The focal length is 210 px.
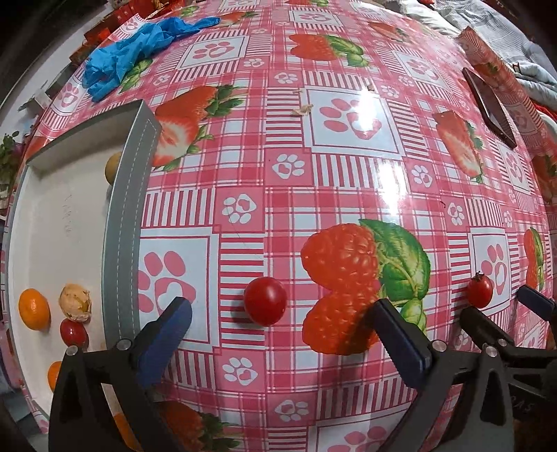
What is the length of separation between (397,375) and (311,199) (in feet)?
0.416

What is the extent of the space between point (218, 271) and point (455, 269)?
16.0 cm

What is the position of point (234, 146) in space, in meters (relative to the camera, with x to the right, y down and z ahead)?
(-0.031, -0.061, 0.132)

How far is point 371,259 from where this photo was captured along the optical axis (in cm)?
11.7

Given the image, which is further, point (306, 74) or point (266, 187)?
point (306, 74)

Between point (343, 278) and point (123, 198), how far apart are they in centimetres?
13.5

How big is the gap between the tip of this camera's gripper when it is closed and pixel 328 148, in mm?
100

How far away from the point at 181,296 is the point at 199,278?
0.62 inches

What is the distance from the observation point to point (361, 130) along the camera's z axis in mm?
136

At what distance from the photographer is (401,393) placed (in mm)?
98

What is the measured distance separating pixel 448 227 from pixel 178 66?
0.296 meters

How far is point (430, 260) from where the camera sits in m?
0.117

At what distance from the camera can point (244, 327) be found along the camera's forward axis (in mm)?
109

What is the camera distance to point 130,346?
0.200ft

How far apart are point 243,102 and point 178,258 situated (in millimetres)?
124

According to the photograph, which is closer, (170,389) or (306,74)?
(170,389)

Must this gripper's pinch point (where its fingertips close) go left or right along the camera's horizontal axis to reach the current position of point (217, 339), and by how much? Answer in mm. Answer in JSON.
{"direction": "left", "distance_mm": 35}

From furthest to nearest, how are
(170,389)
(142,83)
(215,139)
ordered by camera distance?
(142,83), (215,139), (170,389)

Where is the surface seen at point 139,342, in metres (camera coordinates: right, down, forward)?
(-0.056, 0.042, 0.064)

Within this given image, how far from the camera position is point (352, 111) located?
0.461 feet

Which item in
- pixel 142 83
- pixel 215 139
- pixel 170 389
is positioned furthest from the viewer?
pixel 142 83

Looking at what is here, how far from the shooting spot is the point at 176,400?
0.320ft

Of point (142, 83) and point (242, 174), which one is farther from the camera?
point (142, 83)

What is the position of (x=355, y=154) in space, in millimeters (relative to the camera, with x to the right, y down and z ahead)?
(51, -57, 132)

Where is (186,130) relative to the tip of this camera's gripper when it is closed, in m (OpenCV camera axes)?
(-0.071, -0.115, 0.006)

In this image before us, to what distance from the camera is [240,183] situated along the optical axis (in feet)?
0.415

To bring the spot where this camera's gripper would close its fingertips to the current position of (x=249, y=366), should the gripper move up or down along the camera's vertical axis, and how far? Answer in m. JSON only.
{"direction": "down", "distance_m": 0.038}
